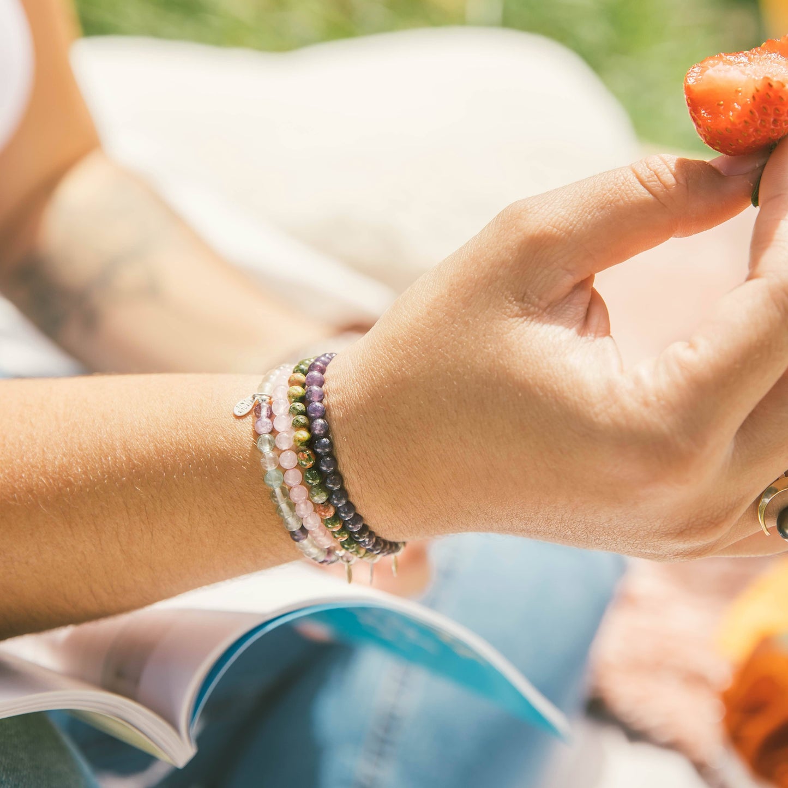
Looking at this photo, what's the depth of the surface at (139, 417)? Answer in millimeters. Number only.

321

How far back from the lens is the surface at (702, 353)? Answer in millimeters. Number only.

273

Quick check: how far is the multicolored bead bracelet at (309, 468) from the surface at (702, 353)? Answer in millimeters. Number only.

111

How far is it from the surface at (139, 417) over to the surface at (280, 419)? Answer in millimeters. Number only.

44

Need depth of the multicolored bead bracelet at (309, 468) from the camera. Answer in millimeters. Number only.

311

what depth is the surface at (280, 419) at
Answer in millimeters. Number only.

310

